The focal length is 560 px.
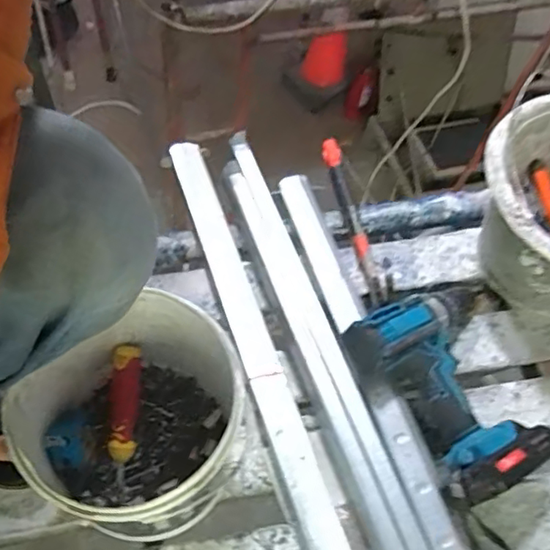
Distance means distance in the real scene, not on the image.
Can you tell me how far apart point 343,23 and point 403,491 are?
1243 mm

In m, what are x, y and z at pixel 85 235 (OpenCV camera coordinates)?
(-0.084, -0.017, 0.239)

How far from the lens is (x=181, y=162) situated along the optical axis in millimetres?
756

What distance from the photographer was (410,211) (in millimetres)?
769

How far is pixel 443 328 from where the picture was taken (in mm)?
627

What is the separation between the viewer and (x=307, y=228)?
0.736 metres

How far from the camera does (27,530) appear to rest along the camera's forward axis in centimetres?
51.7

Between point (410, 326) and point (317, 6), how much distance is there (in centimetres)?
99.3

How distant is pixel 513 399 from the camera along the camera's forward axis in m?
0.651

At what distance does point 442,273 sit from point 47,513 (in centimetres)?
53.3

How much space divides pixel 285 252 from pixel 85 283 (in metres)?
0.449

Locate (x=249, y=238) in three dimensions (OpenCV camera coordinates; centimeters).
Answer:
(-3.5, -4.2, 69.6)

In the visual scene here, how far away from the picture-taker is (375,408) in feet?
1.952

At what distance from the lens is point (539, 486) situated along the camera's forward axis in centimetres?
60.2

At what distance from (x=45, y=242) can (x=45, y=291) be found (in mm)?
24

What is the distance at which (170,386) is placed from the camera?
1.923 feet

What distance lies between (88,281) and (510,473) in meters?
0.428

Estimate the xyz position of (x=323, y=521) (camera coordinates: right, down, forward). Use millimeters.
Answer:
(44, 238, 536)
